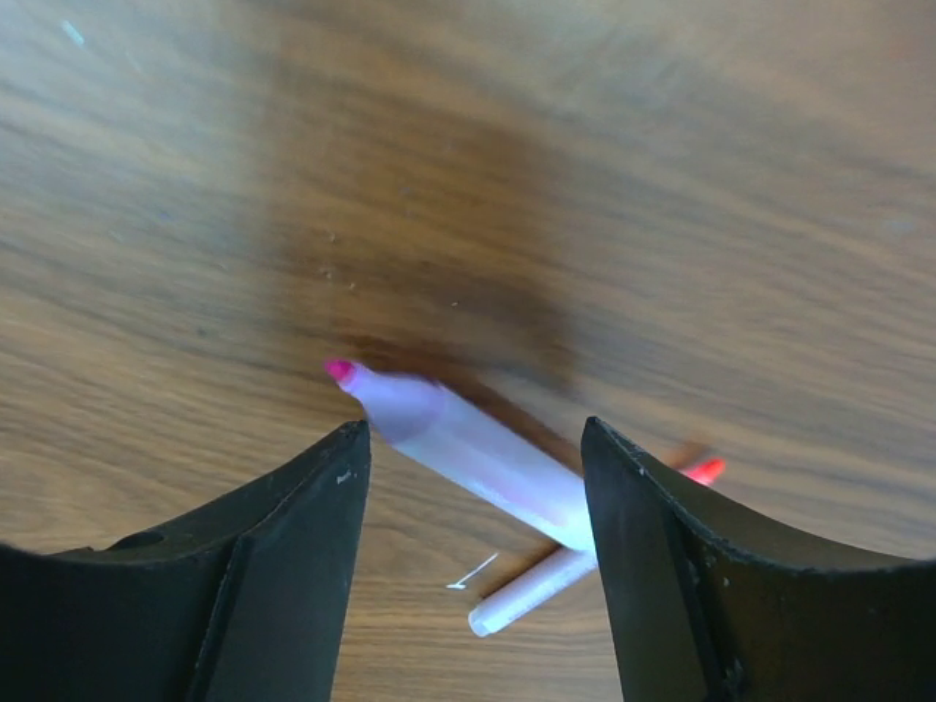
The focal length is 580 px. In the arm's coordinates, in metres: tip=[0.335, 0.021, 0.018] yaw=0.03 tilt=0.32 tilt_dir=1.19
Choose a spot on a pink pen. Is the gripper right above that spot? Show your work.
Pink pen: at (420, 417)
Going straight down, the gripper lands at: (474, 429)
Offset right in the image ≈ -0.013 m
Offset up in the image ≈ 0.006 m
Image right, in the arm's axes = (cos(yaw), sin(yaw)) = (cos(0.03), sin(0.03)) = (1.000, 0.030)
Image up, in the arm's axes = (-sin(yaw), cos(yaw)) = (-0.030, 1.000)
Move = offset right × image right + offset up × image up = -0.013 × (1.000, 0.030) + 0.006 × (-0.030, 1.000) = (-0.013, 0.006) m
Goal = tip + move = (0.335, 0.021) + (-0.013, 0.006) = (0.322, 0.027) m
Distance to move = √((-0.013)² + 0.006²) = 0.014 m
Lined up (within 0.02 m)? 0.014 < 0.02, so yes
